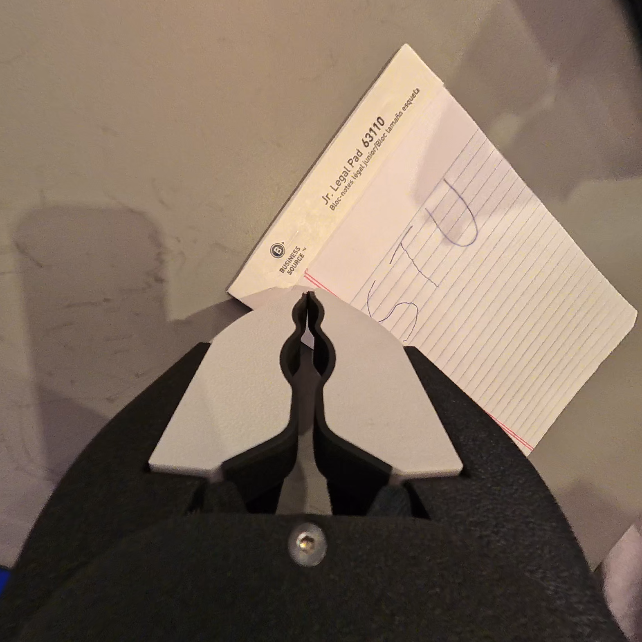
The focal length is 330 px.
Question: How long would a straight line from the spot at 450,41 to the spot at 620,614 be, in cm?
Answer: 42.8

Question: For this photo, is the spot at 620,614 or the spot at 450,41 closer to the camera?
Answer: spot at 450,41

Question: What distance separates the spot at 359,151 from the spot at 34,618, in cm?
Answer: 15.9

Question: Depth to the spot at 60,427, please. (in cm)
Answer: 13.4

